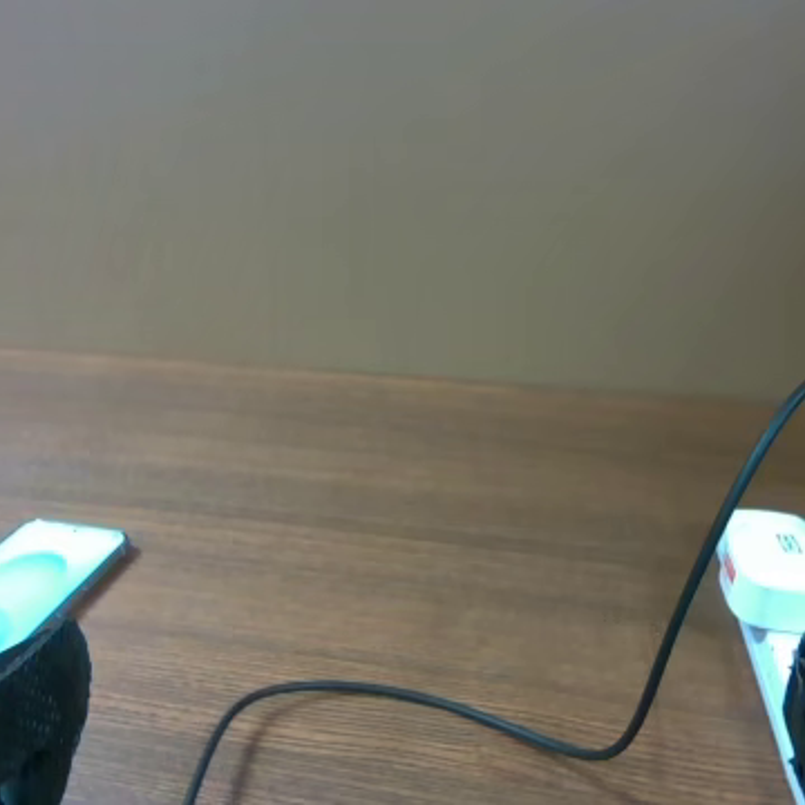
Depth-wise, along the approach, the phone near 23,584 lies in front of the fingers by 8.9 in.
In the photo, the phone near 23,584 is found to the left of the gripper.
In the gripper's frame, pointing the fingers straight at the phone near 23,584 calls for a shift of 8.5 in to the left and 6.7 in down.
